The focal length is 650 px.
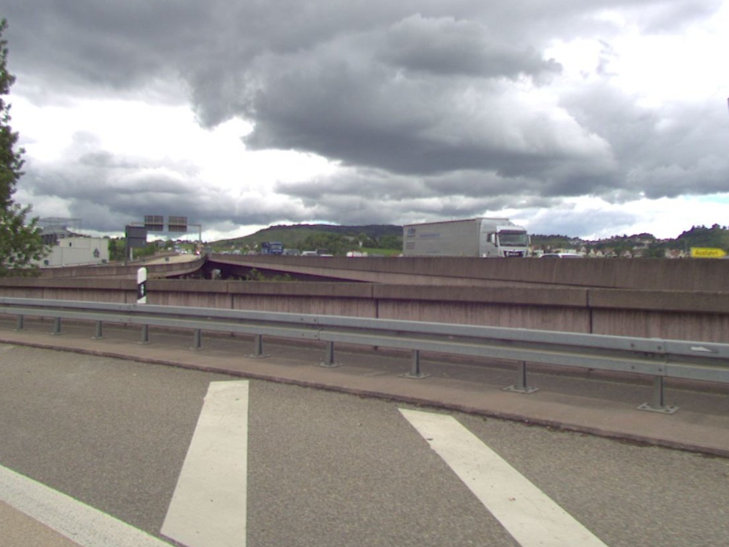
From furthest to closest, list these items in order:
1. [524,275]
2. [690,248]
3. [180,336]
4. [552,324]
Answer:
[690,248], [524,275], [180,336], [552,324]

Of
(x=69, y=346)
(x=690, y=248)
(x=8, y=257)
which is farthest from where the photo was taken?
(x=690, y=248)

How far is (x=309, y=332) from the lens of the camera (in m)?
8.01

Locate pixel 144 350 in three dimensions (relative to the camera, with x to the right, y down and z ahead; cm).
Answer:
(-338, 115, 1009)

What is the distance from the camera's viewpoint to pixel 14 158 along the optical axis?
34380 millimetres

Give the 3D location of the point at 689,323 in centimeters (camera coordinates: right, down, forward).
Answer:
(323, 48, 655)

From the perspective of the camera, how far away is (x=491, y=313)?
25.9 feet

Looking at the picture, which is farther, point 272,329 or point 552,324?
point 272,329

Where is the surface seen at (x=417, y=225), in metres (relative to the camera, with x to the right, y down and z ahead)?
(4.51, -3.88, 54.79)

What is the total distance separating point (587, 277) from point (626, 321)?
15.0m

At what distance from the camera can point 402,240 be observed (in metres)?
57.7

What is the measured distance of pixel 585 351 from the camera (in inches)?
233

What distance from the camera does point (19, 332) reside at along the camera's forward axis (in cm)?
1297

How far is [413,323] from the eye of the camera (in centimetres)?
700

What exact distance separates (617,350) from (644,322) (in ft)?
4.39

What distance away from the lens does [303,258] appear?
5792 cm

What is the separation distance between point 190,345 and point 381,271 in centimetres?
2922

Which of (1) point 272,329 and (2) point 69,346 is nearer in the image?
(1) point 272,329

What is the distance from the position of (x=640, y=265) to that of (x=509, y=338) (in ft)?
47.5

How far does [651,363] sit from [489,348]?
151 centimetres

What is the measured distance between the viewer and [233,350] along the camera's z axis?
9.94 metres

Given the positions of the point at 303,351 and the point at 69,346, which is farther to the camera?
the point at 69,346

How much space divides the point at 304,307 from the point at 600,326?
4361 mm
